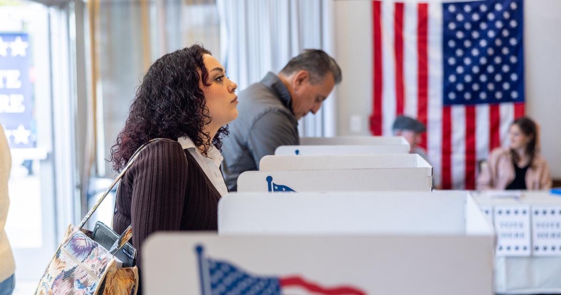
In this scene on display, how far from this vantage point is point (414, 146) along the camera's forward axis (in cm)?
375

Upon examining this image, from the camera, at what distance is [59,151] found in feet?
12.4

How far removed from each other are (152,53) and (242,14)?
70 centimetres

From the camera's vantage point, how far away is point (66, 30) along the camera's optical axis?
3.73 meters

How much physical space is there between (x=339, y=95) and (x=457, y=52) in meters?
0.93

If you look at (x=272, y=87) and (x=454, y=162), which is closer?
(x=272, y=87)

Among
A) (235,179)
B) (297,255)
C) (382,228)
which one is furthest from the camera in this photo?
(235,179)

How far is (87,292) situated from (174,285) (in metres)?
0.53

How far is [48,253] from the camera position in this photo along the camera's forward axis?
374 centimetres

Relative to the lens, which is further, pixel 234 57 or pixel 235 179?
pixel 234 57

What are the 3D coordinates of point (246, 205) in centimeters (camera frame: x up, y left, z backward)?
(-8, 5, -79)

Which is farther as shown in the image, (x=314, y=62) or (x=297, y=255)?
(x=314, y=62)

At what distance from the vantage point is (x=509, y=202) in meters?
3.31

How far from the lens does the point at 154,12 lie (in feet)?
12.6

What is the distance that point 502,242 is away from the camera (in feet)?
10.8

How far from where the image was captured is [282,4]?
381 centimetres

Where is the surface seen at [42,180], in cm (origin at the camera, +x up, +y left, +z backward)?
(-22, 163, -375)

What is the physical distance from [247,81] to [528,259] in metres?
2.13

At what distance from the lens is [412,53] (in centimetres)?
408

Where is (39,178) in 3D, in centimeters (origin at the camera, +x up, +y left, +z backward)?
(-21, 165, -374)

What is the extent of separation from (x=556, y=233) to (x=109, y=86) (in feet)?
9.98

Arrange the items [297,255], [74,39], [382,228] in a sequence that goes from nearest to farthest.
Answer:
[297,255]
[382,228]
[74,39]

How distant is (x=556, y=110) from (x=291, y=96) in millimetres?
2727
